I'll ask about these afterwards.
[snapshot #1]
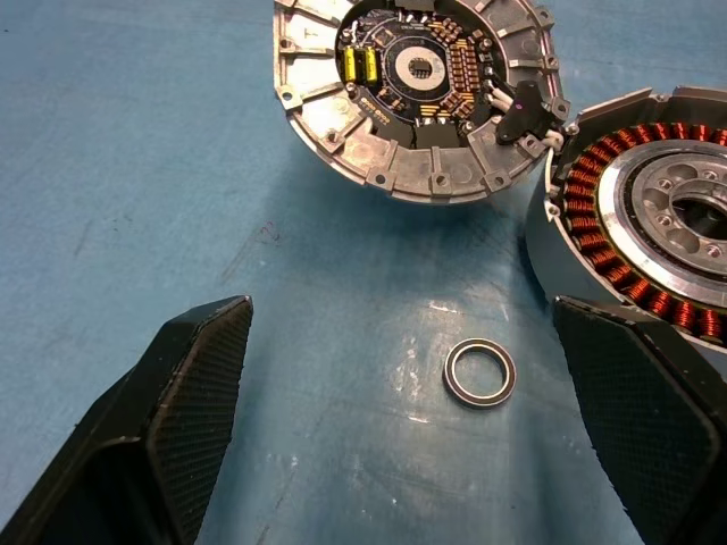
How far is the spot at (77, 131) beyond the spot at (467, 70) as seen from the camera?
40mm.
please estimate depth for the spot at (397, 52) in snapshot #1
146mm.
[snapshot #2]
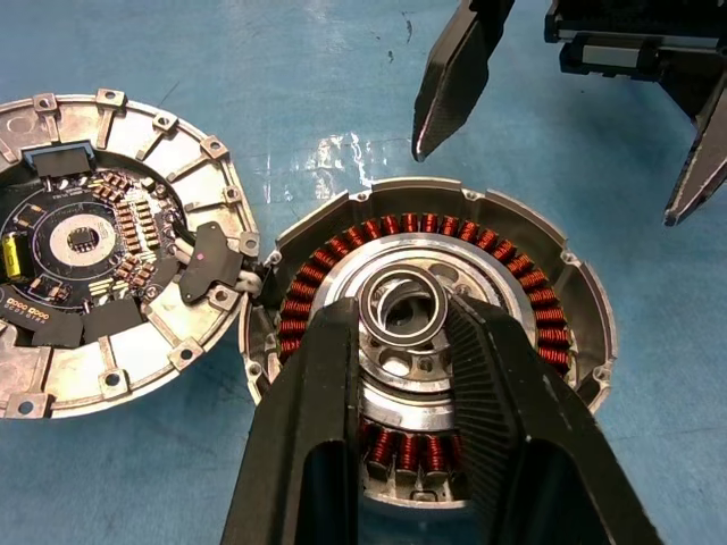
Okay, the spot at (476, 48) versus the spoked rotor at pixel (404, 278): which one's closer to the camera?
The spoked rotor at pixel (404, 278).
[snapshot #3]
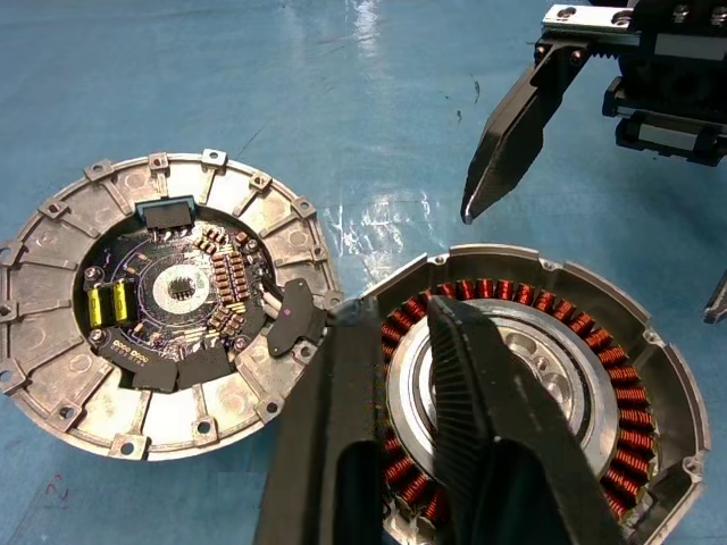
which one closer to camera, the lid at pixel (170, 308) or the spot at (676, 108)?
The lid at pixel (170, 308).
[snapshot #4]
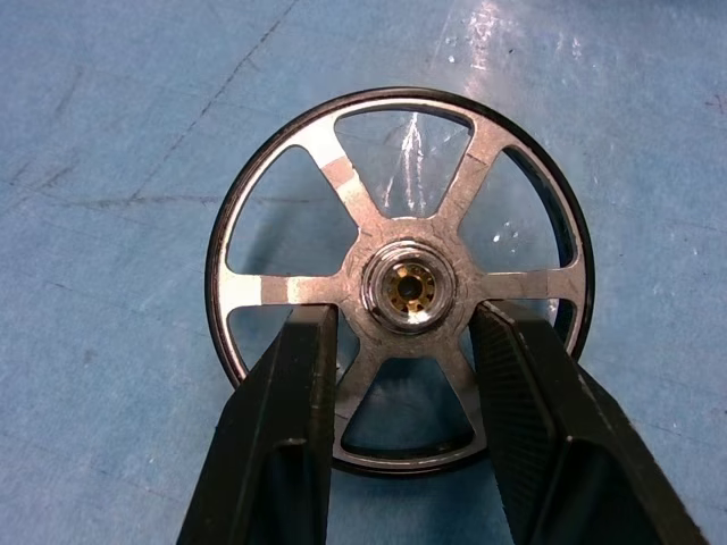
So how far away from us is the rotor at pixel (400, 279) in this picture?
97mm.
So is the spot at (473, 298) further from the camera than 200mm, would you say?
Nope.
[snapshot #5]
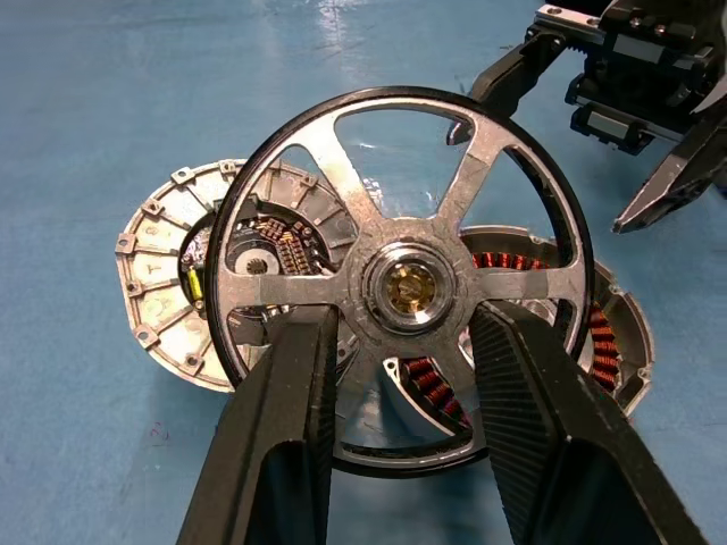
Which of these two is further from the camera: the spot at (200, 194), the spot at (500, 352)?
The spot at (200, 194).
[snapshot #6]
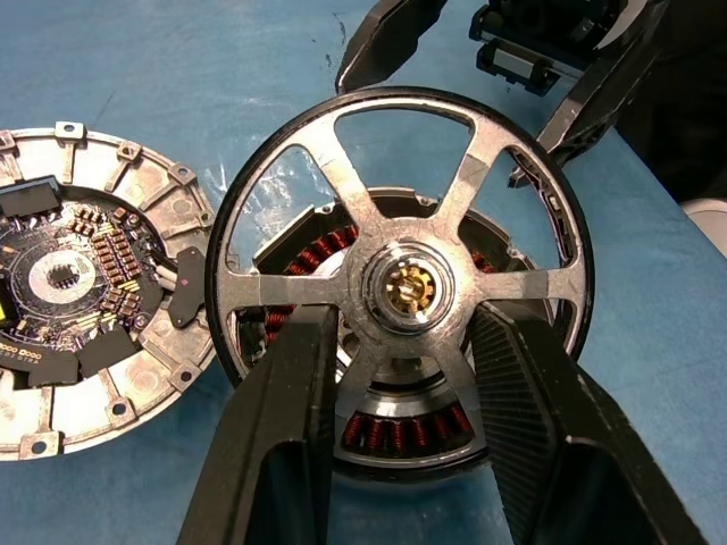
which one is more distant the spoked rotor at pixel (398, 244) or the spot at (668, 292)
The spot at (668, 292).
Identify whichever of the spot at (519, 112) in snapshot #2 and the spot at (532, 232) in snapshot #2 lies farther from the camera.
The spot at (519, 112) in snapshot #2.
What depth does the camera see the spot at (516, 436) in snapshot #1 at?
124mm.
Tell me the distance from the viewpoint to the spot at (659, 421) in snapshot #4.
115mm.
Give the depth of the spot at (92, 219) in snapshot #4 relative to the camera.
135mm.
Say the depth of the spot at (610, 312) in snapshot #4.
122mm.
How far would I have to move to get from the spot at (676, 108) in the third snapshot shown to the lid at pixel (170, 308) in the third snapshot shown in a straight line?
184mm.
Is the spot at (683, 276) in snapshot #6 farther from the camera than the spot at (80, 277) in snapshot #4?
Yep.
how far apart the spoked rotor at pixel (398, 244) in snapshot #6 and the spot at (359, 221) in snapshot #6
10mm.
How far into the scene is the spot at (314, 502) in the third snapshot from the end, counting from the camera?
68mm.
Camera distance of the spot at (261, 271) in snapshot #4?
127mm.
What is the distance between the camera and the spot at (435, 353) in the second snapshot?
112mm.
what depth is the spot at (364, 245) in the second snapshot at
137mm.
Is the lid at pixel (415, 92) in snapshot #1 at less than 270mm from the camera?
Yep.
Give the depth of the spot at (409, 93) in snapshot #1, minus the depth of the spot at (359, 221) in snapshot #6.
47mm.
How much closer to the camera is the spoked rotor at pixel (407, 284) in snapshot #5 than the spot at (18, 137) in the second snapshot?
32mm.
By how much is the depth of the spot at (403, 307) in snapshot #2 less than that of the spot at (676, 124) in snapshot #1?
24mm.
